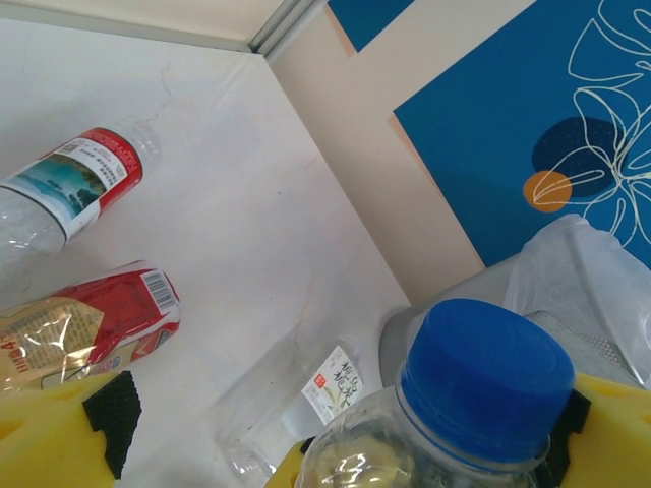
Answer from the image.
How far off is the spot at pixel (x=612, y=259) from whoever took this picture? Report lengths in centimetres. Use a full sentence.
The distance from the camera to the spot at pixel (x=612, y=259) is 37.9 centimeters.
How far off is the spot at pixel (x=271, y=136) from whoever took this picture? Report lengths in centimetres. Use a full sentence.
The distance from the camera to the spot at pixel (x=271, y=136) is 59.6 centimeters.
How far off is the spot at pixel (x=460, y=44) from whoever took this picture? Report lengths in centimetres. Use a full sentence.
The distance from the camera to the spot at pixel (x=460, y=44) is 56.7 centimeters.
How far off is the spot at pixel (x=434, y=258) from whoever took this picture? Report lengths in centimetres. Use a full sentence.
The distance from the camera to the spot at pixel (x=434, y=258) is 68.3 centimeters.
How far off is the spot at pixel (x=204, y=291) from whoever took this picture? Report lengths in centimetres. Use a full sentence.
The distance from the camera to the spot at pixel (x=204, y=291) is 40.1 centimeters.
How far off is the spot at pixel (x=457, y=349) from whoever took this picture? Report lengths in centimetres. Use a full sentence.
The distance from the camera to the spot at pixel (x=457, y=349) is 8.2 centimeters.
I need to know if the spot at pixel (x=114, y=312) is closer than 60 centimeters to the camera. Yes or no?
Yes
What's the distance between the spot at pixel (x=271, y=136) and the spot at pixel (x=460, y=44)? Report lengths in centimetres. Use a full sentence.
A straight line from the spot at pixel (x=271, y=136) to the spot at pixel (x=460, y=44) would be 30.3 centimeters long.
